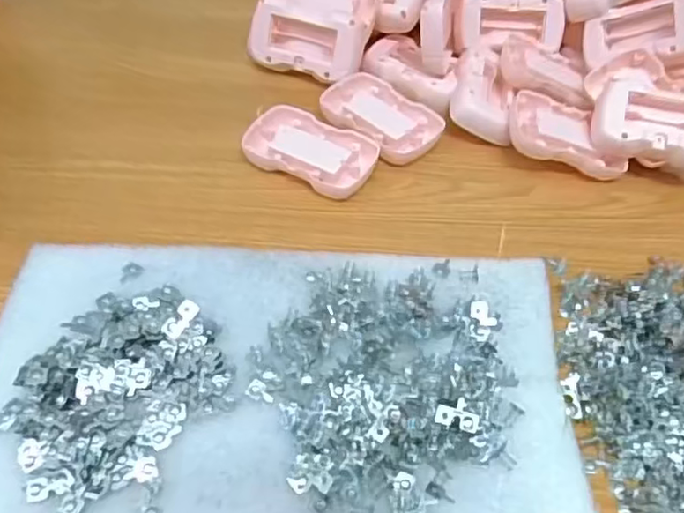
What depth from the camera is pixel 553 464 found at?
0.971 feet

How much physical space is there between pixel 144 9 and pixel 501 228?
0.39 meters

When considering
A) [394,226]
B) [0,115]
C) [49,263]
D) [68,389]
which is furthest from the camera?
[0,115]

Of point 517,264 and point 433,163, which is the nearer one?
point 517,264

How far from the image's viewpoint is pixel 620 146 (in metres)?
0.42

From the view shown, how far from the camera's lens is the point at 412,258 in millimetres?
371

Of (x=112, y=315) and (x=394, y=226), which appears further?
(x=394, y=226)

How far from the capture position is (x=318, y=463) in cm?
28.8

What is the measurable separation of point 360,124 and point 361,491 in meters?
0.26

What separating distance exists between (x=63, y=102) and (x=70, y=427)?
0.891 ft

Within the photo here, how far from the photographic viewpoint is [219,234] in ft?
1.27

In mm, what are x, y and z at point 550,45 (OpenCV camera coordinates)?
(170, -172, 487)

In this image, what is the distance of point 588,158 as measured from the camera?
1.380 ft

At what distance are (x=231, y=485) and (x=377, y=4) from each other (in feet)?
1.22

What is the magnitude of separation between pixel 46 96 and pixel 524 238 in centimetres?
36.5

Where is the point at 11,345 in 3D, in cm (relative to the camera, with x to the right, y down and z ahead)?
(-16.9, 4.6, 32.5)

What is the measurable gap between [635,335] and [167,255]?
276 mm

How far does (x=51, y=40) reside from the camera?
1.706 ft

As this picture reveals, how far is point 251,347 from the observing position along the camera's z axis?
329mm

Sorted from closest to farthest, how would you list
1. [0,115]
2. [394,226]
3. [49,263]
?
[49,263], [394,226], [0,115]

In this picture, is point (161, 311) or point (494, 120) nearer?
point (161, 311)

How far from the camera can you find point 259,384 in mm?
316

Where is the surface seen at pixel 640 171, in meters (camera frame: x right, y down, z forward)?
(0.224, -0.064, 0.445)
